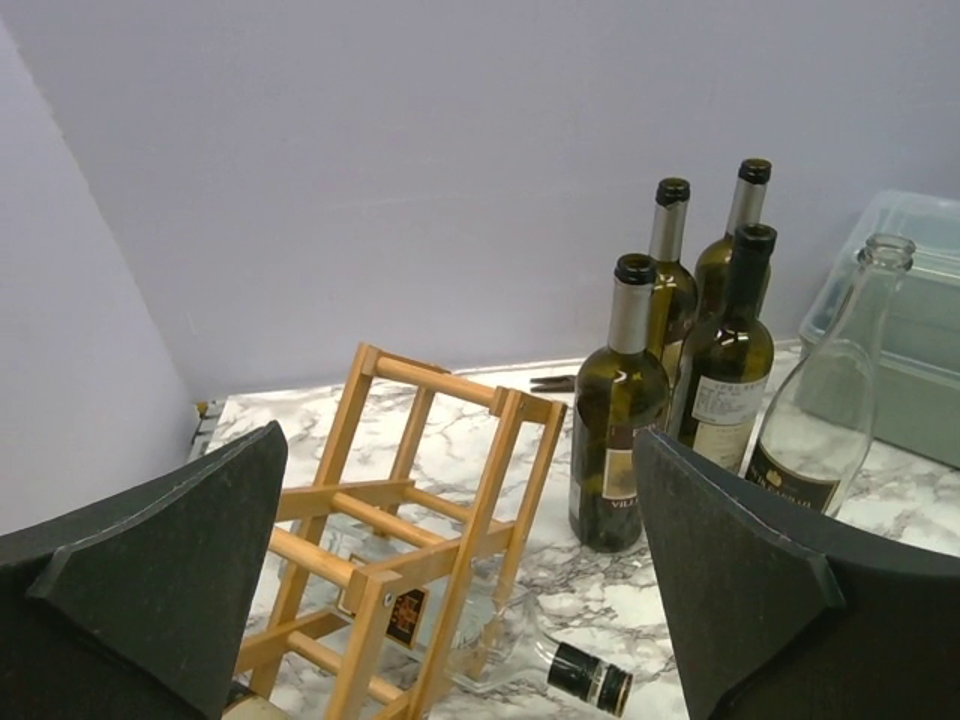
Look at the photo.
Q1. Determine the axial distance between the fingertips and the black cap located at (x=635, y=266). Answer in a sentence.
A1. Along where the gripper points, the separation between its tips and the black cap located at (x=635, y=266) is 9.1 inches.

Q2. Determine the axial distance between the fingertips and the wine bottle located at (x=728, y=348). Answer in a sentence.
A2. Along where the gripper points, the separation between its tips and the wine bottle located at (x=728, y=348) is 9.1 inches.

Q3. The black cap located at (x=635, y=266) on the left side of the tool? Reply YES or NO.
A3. NO.

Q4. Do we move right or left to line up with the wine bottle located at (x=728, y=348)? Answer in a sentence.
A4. Relative to the gripper, the wine bottle located at (x=728, y=348) is on the right.

